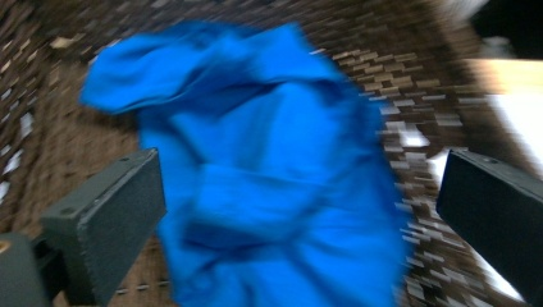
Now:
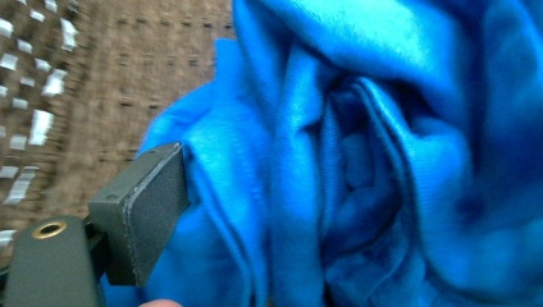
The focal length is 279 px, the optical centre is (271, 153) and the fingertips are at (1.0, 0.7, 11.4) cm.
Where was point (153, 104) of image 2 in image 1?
[92, 172]
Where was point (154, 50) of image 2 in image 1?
[91, 134]
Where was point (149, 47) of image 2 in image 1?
[90, 131]
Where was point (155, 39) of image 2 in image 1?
[95, 124]
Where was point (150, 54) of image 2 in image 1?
[91, 136]
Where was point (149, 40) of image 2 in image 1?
[90, 125]
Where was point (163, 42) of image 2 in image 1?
[101, 128]
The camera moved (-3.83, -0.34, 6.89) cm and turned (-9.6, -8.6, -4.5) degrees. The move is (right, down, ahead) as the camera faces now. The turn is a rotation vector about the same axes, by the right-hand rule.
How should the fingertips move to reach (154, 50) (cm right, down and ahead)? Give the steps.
Same point in image 1: (91, 134)
Lens distortion: small
With the camera's turn undone = (91, 134) rotated by (9.6, 8.6, 4.5) degrees = (145, 78)
Disparity in y = 78 - 50 = 28 px
Pixels from centre = 78 - 153 = -75 px
Depth = (focal length * move down - pixels from centre * move ahead) / disparity = (279 * (-0.34) - (-75) * 6.89) / 28 = (-94.86 - (-516.75)) / 28 = 421.89 / 28 = 15.1 cm
Right of the camera = (x - centre x) * depth / focal length = (154 - 271) * 15.1 / 279 = -6.3 cm
Down from the camera = (y - centre y) * depth / focal length = (50 - 153) * 15.1 / 279 = -5.6 cm
Offset = (right, down, depth) - fingertips = (-6.3, -5.6, 15.1) - (1.0, 0.7, 11.4) = (-7.3, -6.3, 3.7) cm
Is that point where the fingertips would close? no
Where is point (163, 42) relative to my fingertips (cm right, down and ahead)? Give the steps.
Same point in image 1: (101, 128)
Lens distortion: small
With the camera's turn undone = (101, 128) rotated by (9.6, 8.6, 4.5) degrees = (154, 72)
Disparity in y = 72 - 42 = 30 px
Pixels from centre = 72 - 153 = -81 px
Depth = (focal length * move down - pixels from centre * move ahead) / disparity = (279 * (-0.34) - (-81) * 6.89) / 30 = (-94.86 - (-558.09)) / 30 = 463.23 / 30 = 15.4 cm
Right of the camera = (x - centre x) * depth / focal length = (163 - 271) * 15.4 / 279 = -6.0 cm
Down from the camera = (y - centre y) * depth / focal length = (42 - 153) * 15.4 / 279 = -6.1 cm
Offset = (right, down, depth) - fingertips = (-6.0, -6.1, 15.4) - (1.0, 0.7, 11.4) = (-7.0, -6.8, 4.0) cm
Is that point where the fingertips would close? no
